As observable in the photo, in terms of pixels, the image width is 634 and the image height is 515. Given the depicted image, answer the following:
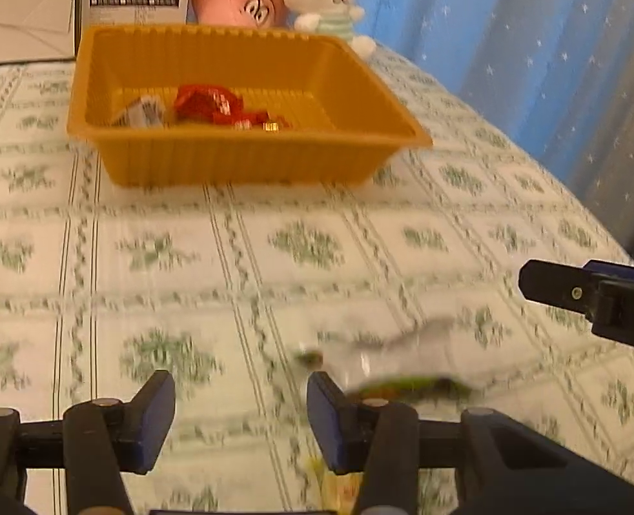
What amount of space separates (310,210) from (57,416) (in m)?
0.23

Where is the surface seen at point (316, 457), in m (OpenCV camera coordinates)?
(0.002, 0.096, 0.219)

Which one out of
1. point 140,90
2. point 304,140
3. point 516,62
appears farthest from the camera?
point 516,62

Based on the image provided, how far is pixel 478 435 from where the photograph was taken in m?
0.09

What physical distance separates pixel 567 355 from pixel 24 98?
1.762ft

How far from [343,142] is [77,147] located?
0.22m

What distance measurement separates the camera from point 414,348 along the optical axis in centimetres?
25.8

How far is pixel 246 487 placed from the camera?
199mm

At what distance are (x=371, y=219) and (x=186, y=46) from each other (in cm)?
25.3

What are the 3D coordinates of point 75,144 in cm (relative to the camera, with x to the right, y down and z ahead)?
(-20.0, -9.7, 36.1)

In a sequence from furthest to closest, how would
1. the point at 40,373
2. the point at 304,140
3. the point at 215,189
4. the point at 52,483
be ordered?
the point at 215,189 > the point at 304,140 > the point at 40,373 > the point at 52,483

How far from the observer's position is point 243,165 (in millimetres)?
350

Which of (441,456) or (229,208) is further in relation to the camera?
(229,208)

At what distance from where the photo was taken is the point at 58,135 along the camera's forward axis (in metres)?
0.37

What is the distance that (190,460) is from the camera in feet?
0.66

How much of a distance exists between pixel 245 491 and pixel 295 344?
3.64 inches

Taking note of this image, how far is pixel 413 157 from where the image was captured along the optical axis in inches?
18.76

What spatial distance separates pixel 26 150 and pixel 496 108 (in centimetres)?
91.2

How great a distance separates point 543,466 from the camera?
0.248ft

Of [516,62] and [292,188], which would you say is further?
[516,62]

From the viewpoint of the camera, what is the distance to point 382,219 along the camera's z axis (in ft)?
1.25

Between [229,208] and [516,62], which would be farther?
[516,62]

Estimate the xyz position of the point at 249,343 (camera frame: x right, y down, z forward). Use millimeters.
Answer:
(-37, 47, 261)
